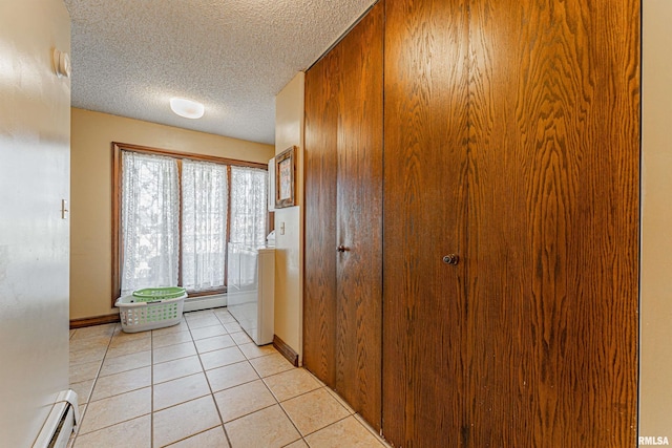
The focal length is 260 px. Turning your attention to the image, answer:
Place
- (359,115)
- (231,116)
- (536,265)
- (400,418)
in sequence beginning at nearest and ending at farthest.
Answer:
(536,265)
(400,418)
(359,115)
(231,116)

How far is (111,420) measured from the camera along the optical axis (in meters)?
1.48

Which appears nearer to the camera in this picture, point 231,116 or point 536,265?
point 536,265

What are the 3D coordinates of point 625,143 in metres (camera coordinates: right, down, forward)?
(0.71, -0.20, 0.65)

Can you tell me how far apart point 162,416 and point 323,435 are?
94 centimetres

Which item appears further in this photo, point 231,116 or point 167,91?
point 231,116

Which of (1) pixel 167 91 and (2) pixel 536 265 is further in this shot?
(1) pixel 167 91

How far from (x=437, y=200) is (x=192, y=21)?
175 centimetres

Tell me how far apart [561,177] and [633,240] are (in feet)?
0.73

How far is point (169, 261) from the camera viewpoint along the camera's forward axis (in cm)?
322

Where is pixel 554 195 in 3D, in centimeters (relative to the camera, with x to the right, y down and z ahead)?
(64, -8, 77)

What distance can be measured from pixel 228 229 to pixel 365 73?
113 inches

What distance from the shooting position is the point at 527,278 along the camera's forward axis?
0.83 meters

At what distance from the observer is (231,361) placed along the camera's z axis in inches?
84.0

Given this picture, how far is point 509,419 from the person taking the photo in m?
0.87

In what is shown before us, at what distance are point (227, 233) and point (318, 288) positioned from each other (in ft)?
7.38

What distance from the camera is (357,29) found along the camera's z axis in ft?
5.12

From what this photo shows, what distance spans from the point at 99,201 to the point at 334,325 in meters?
2.96

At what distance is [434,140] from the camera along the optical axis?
110 centimetres

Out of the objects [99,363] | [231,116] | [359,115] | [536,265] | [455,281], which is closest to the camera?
[536,265]

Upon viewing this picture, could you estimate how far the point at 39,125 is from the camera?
3.64 feet

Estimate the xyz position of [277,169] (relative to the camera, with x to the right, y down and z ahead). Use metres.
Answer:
(-0.53, -0.50, 2.41)

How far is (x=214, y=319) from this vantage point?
3.12 meters
